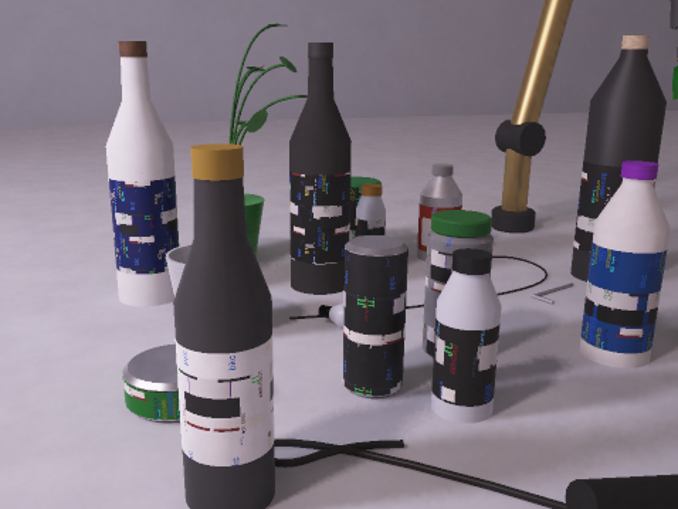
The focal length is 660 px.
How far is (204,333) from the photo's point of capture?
1.239ft

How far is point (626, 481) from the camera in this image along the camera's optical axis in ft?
1.133

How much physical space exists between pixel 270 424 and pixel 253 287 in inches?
3.71

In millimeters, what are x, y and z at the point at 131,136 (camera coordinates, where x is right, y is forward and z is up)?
(-231, 724, 131)

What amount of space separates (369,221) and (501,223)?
320mm

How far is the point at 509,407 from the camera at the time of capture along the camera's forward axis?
55.9cm

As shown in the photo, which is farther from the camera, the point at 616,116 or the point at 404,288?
the point at 616,116

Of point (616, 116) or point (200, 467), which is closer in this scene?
point (200, 467)

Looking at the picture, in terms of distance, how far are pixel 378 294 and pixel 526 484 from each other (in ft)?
0.584

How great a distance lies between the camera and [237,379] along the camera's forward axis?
1.271 ft

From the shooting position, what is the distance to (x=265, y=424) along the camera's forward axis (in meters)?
0.411

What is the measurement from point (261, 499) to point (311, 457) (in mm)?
62

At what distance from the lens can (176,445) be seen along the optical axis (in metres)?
0.493

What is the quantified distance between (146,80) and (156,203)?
139mm

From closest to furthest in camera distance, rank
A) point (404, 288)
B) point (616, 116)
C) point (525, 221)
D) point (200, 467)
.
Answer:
1. point (200, 467)
2. point (404, 288)
3. point (616, 116)
4. point (525, 221)

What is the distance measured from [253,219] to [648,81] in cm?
53.0

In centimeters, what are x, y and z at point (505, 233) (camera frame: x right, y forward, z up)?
(28.4, 113.7, 3.6)

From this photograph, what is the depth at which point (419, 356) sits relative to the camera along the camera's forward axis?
25.72 inches

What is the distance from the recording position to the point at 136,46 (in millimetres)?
716

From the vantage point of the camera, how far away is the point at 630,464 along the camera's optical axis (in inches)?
19.04

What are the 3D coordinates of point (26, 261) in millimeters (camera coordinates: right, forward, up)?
(-456, 943, -10)

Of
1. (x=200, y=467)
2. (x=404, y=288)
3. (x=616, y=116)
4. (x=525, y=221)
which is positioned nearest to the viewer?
(x=200, y=467)
